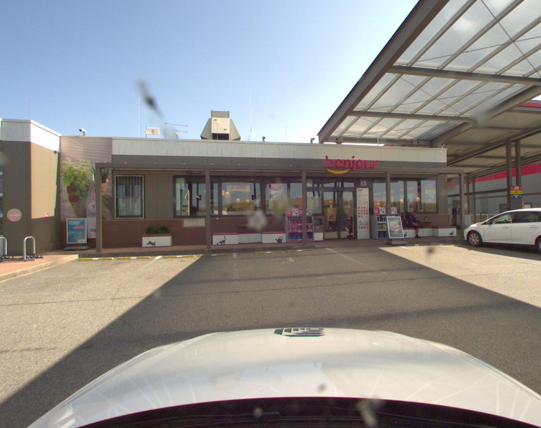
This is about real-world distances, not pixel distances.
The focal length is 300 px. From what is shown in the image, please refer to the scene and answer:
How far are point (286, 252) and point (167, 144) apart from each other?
672cm

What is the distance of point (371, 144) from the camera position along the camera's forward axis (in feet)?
46.5

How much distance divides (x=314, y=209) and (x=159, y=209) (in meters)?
6.67

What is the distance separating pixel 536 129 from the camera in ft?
52.5

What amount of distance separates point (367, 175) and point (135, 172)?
398 inches

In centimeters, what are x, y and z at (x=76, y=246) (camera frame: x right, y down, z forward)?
(-735, 122, 1228)

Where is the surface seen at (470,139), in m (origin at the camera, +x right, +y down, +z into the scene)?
(13.04, -4.78, 18.65)

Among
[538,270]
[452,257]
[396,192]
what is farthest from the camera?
[396,192]

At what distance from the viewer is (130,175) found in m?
12.6

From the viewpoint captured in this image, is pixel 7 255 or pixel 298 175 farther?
pixel 298 175

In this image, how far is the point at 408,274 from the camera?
22.3ft

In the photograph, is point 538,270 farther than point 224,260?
No

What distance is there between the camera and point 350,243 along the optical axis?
12.4m

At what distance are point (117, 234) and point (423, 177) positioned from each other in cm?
1390

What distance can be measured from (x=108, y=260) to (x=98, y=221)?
168 centimetres

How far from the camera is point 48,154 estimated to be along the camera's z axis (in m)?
11.9

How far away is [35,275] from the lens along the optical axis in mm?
7956

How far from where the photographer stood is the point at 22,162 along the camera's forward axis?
10564mm

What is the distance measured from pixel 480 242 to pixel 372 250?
4.47 m

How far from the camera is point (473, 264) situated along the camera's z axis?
7753mm

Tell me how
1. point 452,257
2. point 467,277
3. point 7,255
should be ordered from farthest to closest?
1. point 7,255
2. point 452,257
3. point 467,277

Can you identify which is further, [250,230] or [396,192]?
[396,192]

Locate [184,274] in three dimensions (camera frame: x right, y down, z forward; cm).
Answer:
(-207, 145, 762)
